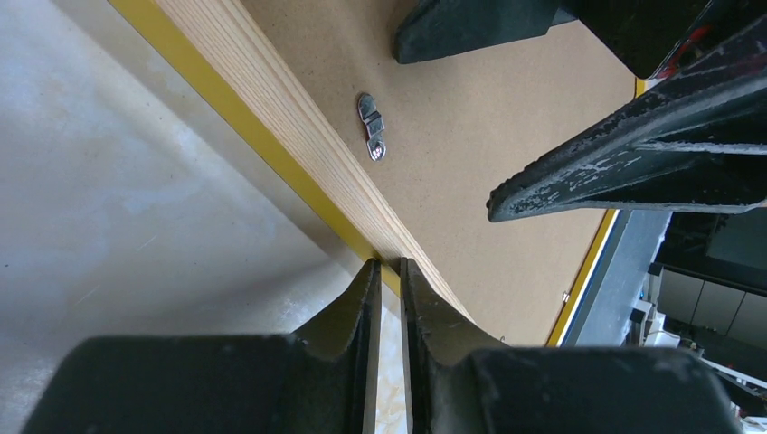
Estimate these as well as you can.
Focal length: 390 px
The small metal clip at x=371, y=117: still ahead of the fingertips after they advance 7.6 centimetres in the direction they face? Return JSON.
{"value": false}
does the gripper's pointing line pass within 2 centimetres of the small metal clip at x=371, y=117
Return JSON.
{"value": false}
